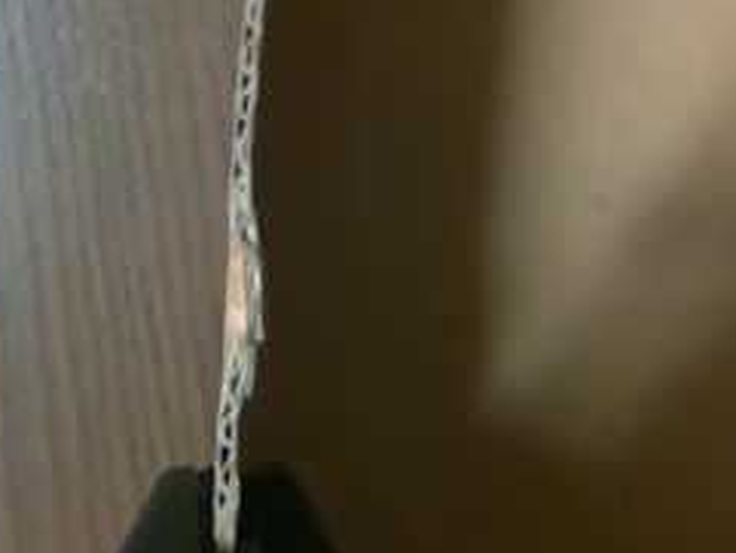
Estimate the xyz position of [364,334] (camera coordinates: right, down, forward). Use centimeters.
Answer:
(-0.1, 1.1, 19.5)

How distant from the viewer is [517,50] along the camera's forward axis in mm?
195

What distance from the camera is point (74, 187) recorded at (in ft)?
0.586

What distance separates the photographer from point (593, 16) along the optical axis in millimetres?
198

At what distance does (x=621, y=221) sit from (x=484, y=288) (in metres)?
0.031

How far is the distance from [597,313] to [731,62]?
5.7cm

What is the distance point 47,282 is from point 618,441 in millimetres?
117

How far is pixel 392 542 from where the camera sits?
0.660 ft

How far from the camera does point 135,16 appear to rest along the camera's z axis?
0.580 ft

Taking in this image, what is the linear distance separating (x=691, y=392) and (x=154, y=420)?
0.107 m

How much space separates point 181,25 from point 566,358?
0.100 metres

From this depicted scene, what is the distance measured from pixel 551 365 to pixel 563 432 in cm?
1.4

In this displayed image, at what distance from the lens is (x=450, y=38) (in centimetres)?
19.2

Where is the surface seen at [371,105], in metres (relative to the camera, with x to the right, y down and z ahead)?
(0.000, -0.033, 0.190)

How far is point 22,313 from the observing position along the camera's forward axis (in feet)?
0.589

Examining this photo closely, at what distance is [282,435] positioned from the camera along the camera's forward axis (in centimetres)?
19.4

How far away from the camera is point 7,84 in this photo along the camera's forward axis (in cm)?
17.4

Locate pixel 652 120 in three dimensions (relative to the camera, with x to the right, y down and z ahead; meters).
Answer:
(0.056, -0.031, 0.203)
